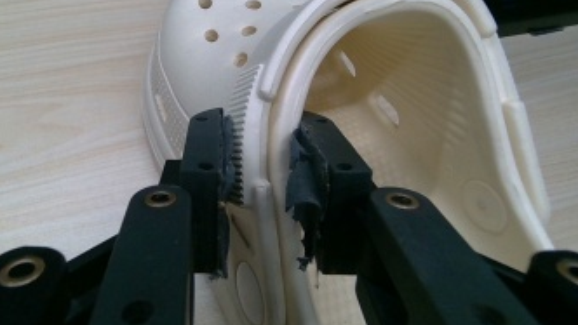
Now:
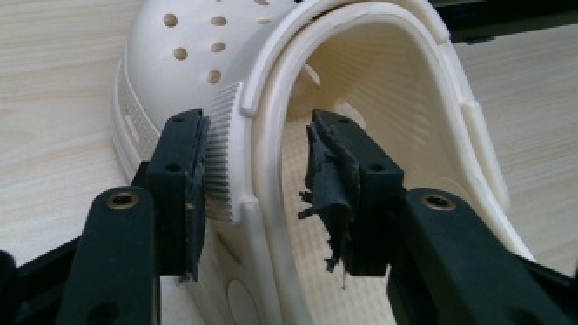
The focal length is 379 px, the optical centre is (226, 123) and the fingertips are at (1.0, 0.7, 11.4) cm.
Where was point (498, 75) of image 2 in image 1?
[568, 70]
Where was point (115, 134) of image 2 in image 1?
[148, 120]
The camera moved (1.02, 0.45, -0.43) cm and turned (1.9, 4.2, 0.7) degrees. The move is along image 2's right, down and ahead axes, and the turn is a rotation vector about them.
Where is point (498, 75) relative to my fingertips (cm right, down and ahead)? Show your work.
In image 1: (568, 70)
Lens distortion: small
Corrected for the turn = (568, 70) rotated by (-1.9, -4.2, -0.7) degrees = (519, 82)
Disparity in x = 519 - 498 = 21 px
Pixels from centre = 519 - 226 = 293 px
Depth = (focal length * move right - pixels from centre * move ahead) / disparity = (379 * 1.02 - 293 * (-0.43)) / 21 = (386.58 - (-125.99)) / 21 = 512.57 / 21 = 24.4 cm
Right of the camera: about 17.7 cm
Down from the camera: about -3.1 cm
Offset = (right, down, depth) - fingertips = (17.7, -3.1, 24.4) - (1.0, 0.7, 11.4) = (16.7, -3.8, 13.0) cm
Between the fingers? no
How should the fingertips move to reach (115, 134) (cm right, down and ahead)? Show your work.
In image 1: (148, 120)
Lens distortion: small
Corrected for the turn = (148, 120) rotated by (-1.9, -4.2, -0.7) degrees = (119, 134)
Disparity in x = 119 - 115 = 4 px, too small to triangulate
Depth: about 18.3 cm
Right of the camera = (x - centre x) * depth / focal length = (115 - 226) * 18.3 / 379 = -5.4 cm
Down from the camera = (y - centre y) * depth / focal length = (134 - 123) * 18.3 / 379 = 0.5 cm
Offset = (right, down, depth) - fingertips = (-5.4, 0.5, 18.3) - (1.0, 0.7, 11.4) = (-6.4, -0.2, 6.9) cm
Between the fingers? no
